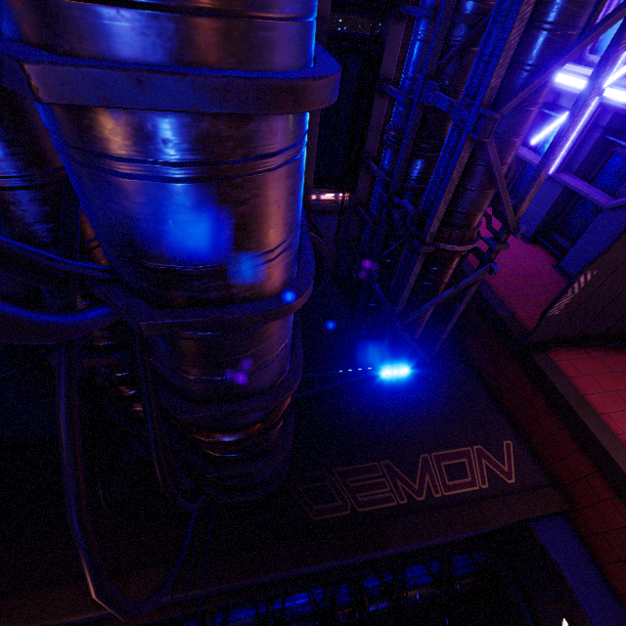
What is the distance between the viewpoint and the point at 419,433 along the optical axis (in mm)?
8633

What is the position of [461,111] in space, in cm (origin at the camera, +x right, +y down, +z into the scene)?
(262, -358, 554)

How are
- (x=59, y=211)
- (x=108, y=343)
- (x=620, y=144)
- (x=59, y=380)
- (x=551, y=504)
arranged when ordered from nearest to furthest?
(x=59, y=380), (x=59, y=211), (x=108, y=343), (x=551, y=504), (x=620, y=144)

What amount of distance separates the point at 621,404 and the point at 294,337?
28.1 ft

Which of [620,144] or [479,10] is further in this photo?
[620,144]

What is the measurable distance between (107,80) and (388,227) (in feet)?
30.7

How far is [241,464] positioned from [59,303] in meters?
3.63

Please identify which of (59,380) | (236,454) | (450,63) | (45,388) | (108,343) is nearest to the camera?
(59,380)

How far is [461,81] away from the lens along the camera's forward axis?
23.6 feet

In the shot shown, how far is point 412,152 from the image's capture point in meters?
8.23

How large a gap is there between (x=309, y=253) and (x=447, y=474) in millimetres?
7476

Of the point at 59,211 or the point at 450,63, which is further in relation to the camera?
the point at 450,63

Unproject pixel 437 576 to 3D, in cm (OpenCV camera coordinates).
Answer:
(378, 799, 949)

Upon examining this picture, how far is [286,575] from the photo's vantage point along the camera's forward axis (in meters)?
7.46

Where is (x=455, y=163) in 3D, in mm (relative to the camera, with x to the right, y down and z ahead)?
(2611, -2737, 5742)

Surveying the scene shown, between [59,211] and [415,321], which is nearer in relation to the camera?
[59,211]

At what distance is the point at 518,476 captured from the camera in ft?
26.1

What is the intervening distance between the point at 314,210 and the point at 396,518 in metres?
16.2

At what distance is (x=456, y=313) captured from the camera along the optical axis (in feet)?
29.6

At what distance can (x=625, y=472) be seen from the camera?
6223mm

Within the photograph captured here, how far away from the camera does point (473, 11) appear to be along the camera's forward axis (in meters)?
6.32

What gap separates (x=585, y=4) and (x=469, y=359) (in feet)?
29.0

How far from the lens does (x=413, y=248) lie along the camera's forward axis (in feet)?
26.0
